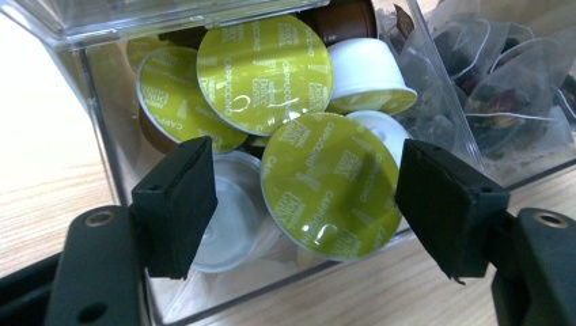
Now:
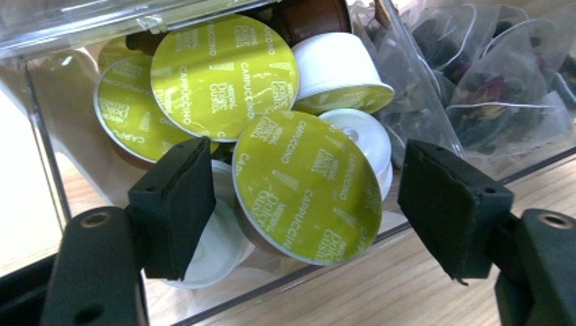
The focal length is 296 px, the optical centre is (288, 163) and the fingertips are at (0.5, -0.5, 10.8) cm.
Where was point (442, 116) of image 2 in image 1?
[462, 122]
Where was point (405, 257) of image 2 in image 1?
[411, 253]
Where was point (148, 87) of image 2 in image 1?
[189, 76]
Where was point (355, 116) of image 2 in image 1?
[379, 117]
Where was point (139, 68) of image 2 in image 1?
[175, 58]
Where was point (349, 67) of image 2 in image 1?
[378, 71]
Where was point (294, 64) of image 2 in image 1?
[330, 67]
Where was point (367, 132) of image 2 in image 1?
[392, 133]
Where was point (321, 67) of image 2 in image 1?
[352, 69]
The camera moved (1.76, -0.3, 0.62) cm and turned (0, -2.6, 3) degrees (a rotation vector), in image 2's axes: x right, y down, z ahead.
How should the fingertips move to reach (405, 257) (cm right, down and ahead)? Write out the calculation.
Match in image 1: (411, 253)
Lens distortion: small
With the camera's turn undone = (411, 253) rotated by (0, 2.6, -3) degrees = (432, 248)
Parallax in x = 432 - 405 = 27 px
Pixels from centre = 432 - 288 = 144 px
Depth = (focal length * move right - pixels from centre * move ahead) / parallax = (296 * 1.76 - 144 * 0.62) / 27 = (520.96 - 89.28) / 27 = 431.68 / 27 = 16.0 cm
Right of the camera = (x - centre x) * depth / focal length = (405 - 288) * 16.0 / 296 = 6.3 cm
Down from the camera = (y - centre y) * depth / focal length = (257 - 163) * 16.0 / 296 = 5.1 cm
From the fingertips = (right, down, depth) - fingertips = (6.3, 5.1, 16.0) - (0.5, -0.5, 10.8) = (5.8, 5.6, 5.2) cm
Between the fingers? no
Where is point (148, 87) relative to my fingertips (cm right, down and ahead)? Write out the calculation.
Match in image 1: (189, 76)
Lens distortion: small
With the camera's turn undone = (189, 76) rotated by (0, 2.6, -3) degrees = (199, 82)
Parallax in x = 199 - 148 = 51 px
Pixels from centre = 199 - 288 = -89 px
Depth = (focal length * move right - pixels from centre * move ahead) / parallax = (296 * 1.76 - (-89) * 0.62) / 51 = (520.96 - (-55.18)) / 51 = 576.14 / 51 = 11.3 cm
Right of the camera = (x - centre x) * depth / focal length = (148 - 288) * 11.3 / 296 = -5.3 cm
Down from the camera = (y - centre y) * depth / focal length = (87 - 163) * 11.3 / 296 = -2.9 cm
From the fingertips = (right, down, depth) - fingertips = (-5.3, -2.9, 11.3) - (0.5, -0.5, 10.8) = (-5.8, -2.4, 0.5) cm
Between the fingers? no
